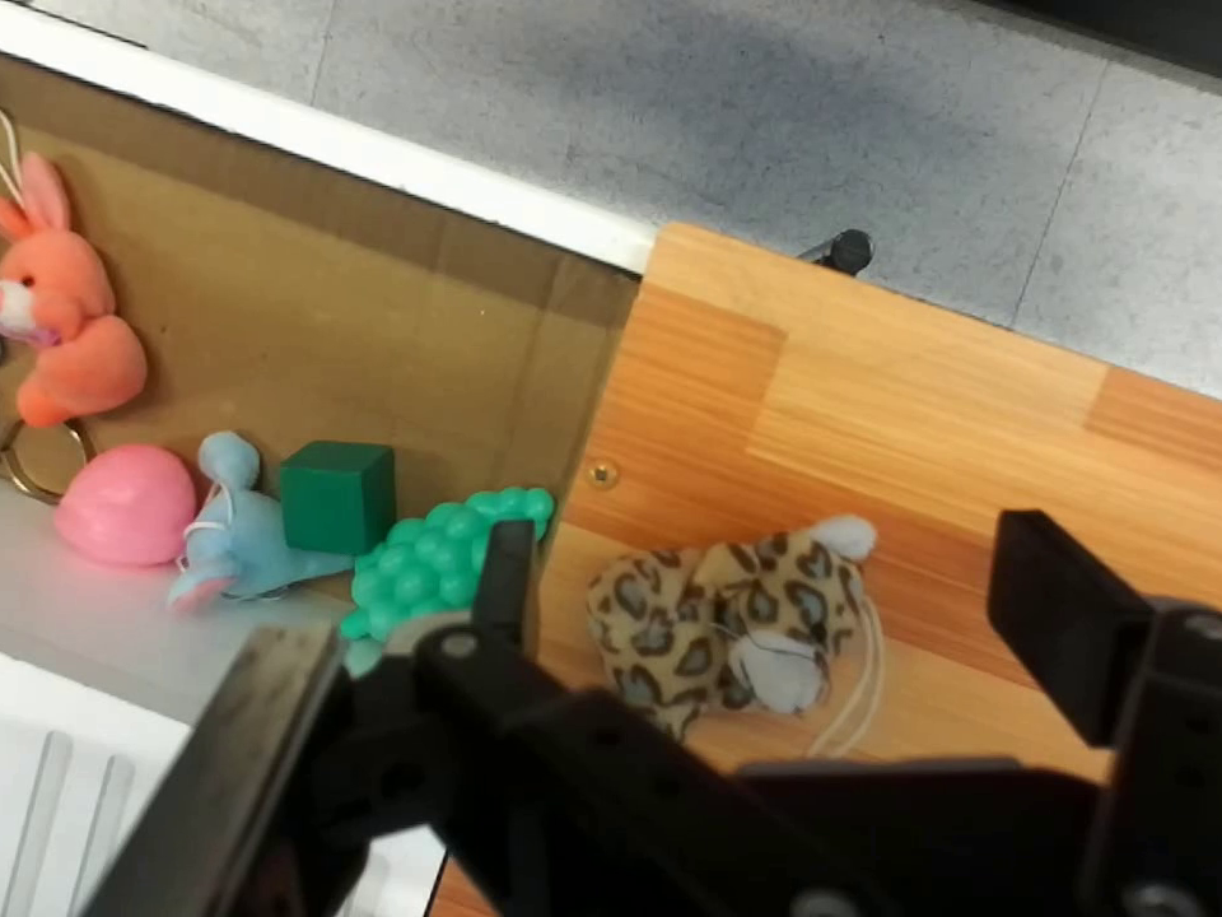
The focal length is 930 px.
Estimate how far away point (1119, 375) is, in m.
0.202
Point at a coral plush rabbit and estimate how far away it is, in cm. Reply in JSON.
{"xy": [46, 303], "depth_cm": 29.6}
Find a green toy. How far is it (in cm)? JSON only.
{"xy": [419, 571], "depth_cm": 30.0}
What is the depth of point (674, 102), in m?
0.744
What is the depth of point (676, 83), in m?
0.742
